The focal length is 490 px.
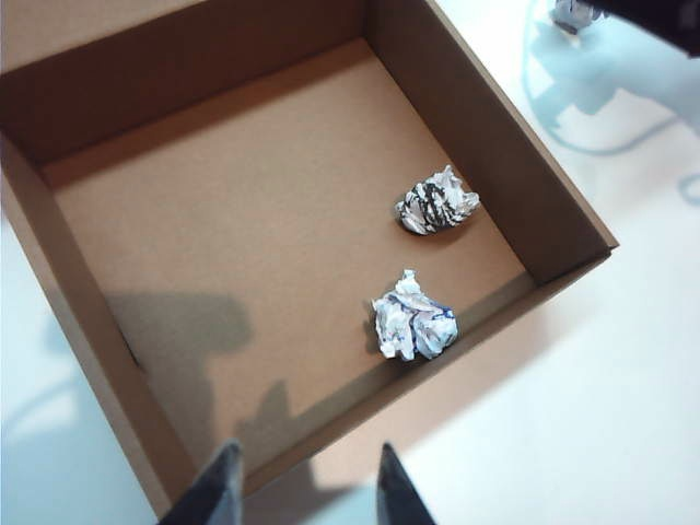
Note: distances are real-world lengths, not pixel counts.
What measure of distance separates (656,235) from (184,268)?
26.8 centimetres

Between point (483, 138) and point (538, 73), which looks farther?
point (538, 73)

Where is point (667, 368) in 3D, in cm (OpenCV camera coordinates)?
(16.8, 5.7, 27.2)

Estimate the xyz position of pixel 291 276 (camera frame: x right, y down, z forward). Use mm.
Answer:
(-35, 6, 254)

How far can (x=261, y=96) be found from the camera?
0.281 m

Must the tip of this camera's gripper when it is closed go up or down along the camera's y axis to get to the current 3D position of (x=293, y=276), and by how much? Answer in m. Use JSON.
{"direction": "up", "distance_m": 0.032}

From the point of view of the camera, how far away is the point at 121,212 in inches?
9.87

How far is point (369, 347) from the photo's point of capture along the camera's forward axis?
249mm

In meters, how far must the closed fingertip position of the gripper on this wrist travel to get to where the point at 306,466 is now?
0.146

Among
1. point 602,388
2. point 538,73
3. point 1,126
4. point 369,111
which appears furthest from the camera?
point 538,73

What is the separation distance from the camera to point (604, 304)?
10.92 inches

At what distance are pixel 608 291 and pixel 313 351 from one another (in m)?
0.169

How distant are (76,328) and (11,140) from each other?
0.366 feet

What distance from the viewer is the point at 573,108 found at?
31.4 cm

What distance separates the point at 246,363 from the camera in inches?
9.37

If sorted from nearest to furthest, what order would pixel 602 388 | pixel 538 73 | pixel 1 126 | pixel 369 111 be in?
1. pixel 1 126
2. pixel 602 388
3. pixel 369 111
4. pixel 538 73

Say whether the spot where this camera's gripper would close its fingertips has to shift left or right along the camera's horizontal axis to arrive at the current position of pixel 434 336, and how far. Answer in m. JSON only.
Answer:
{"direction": "right", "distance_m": 0.046}

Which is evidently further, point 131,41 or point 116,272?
point 116,272

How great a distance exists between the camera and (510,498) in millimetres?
239

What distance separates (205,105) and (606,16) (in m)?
0.275

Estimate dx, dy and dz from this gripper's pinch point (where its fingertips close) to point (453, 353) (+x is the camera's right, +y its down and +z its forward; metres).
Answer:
(0.050, 0.001, 0.121)

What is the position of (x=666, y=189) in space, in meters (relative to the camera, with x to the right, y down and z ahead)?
(0.189, -0.046, 0.307)

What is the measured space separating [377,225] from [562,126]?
138mm

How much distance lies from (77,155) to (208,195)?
0.225ft

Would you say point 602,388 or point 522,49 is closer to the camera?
point 602,388

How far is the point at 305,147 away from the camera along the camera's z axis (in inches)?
10.90

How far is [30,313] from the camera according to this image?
23.0 centimetres
